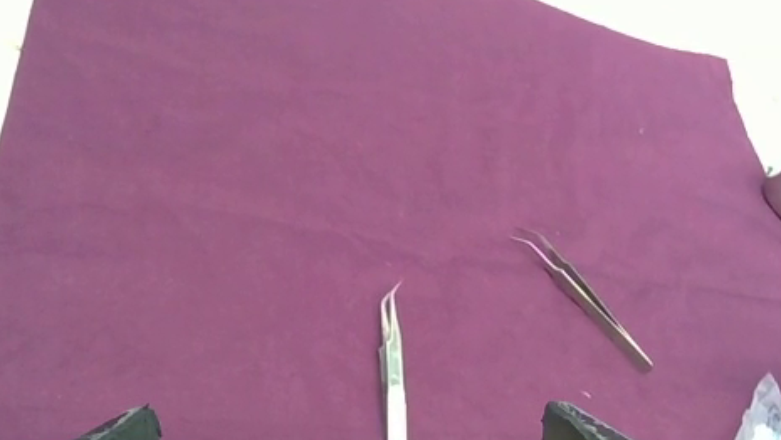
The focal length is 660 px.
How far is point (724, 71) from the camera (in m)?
0.659
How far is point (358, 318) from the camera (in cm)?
33.0
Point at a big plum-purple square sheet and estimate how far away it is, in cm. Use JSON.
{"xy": [277, 116], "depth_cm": 37.6}
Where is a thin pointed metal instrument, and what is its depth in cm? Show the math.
Pixel: (568, 279)
Opposite edges: (520, 229), (653, 367)
Size in the image = sqrt((653 - 520)^2 + (367 - 229)^2) = 192 px
Real size: about 11.7 cm
Depth = focal length * real size / size in the image = 660 * 11.7 / 192 = 40.2 cm
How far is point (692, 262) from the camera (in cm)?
48.0
